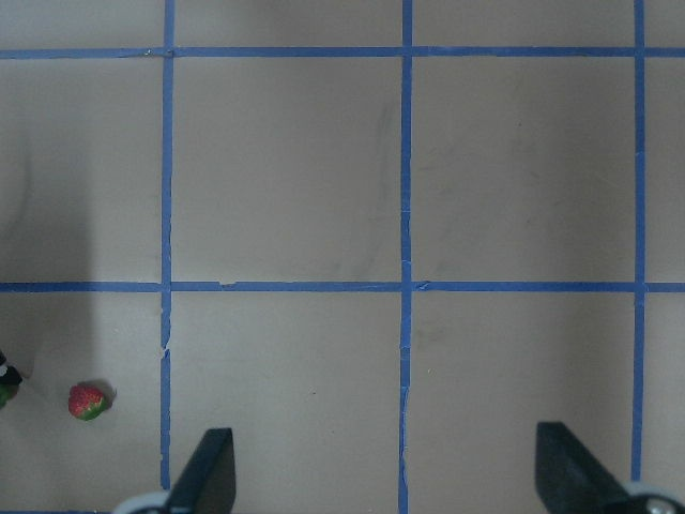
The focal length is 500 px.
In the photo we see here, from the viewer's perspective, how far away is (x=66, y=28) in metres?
0.501

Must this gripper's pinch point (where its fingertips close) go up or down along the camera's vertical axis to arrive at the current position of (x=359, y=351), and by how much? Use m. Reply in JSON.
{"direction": "down", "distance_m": 0.037}

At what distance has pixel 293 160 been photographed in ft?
1.646

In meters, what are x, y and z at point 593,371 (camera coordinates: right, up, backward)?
(0.252, -0.114, -0.502)

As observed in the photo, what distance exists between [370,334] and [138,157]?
0.969 feet

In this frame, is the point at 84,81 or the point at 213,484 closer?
the point at 213,484

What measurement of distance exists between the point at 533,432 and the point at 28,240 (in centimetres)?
54.9

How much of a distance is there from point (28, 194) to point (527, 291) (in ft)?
1.690

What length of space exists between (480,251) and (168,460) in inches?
15.02

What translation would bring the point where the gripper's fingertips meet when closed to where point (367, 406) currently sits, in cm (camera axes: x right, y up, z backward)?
(1.2, -9.2, -34.3)

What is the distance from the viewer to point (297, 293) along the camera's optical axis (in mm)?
503

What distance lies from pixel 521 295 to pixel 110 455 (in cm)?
44.9

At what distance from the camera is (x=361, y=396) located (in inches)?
19.83

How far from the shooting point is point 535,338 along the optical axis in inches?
19.77

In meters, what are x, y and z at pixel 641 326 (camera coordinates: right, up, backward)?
(0.301, -0.068, -0.501)

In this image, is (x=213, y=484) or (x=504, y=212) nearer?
(x=213, y=484)

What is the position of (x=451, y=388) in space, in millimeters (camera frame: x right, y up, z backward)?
(108, -131, -503)

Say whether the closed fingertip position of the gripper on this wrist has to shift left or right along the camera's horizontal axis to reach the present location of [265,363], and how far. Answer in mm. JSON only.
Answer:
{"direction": "left", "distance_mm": 91}

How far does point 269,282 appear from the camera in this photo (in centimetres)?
50.3

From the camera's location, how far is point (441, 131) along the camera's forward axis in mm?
500

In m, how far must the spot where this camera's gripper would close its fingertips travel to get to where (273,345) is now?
0.355

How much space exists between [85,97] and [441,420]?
1.598 feet

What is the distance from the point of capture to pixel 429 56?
50.0cm

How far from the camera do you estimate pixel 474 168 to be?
0.501 metres
